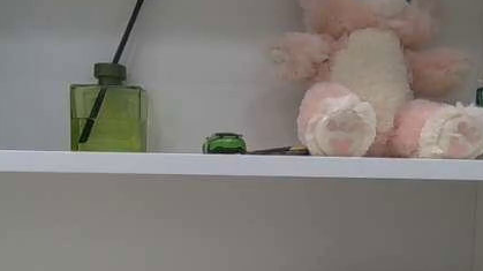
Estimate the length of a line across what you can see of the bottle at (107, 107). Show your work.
True size ~ 9.6 cm
Endpoints: (70, 107), (148, 107)
Apparent size = 148 - 70 = 78 px
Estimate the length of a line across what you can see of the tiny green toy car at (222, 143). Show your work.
True size ~ 4.1 cm
Endpoints: (204, 143), (244, 143)
Apparent size = 244 - 204 = 40 px
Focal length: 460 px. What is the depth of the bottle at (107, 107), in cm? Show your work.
Depth = focal length * true size / apparent size = 460 * 9.6 / 78 = 56.6 cm
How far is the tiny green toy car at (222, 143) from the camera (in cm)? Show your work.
Depth = focal length * true size / apparent size = 460 * 4.1 / 40 = 47.1 cm
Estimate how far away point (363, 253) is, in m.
0.646
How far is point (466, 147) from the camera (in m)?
0.444
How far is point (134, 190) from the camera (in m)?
0.625
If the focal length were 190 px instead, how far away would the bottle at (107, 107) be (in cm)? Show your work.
Depth = focal length * true size / apparent size = 190 * 9.6 / 78 = 23.4 cm
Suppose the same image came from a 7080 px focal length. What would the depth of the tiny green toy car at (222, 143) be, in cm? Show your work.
Depth = focal length * true size / apparent size = 7080 * 4.1 / 40 = 725.7 cm
